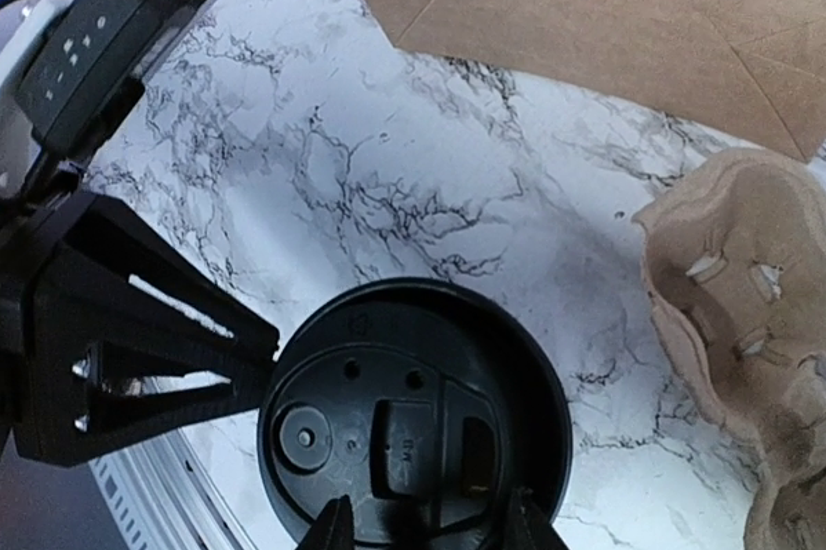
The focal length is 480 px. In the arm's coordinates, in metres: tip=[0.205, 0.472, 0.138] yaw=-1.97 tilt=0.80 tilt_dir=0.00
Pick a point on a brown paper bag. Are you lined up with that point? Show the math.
Brown paper bag: pixel (752, 44)
Where the gripper would land if lowered straight down: (441, 511)
Offset right in the image ≈ 0.121 m
Offset up in the image ≈ 0.154 m
Image right, in the arm's axes = (cos(yaw), sin(yaw)) = (cos(-1.97), sin(-1.97)) = (-0.389, -0.921)
Image up, in the arm's axes = (-sin(yaw), cos(yaw)) = (0.921, -0.389)
Move = offset right × image right + offset up × image up = 0.121 × (-0.389, -0.921) + 0.154 × (0.921, -0.389) = (0.095, -0.171) m
Target = tip + move = (0.205, 0.472) + (0.095, -0.171) = (0.300, 0.301) m
Length of the move = √(0.095² + (-0.171)²) = 0.196 m
Lined up (within 0.02 m)? 0.196 ≥ 0.02, so no
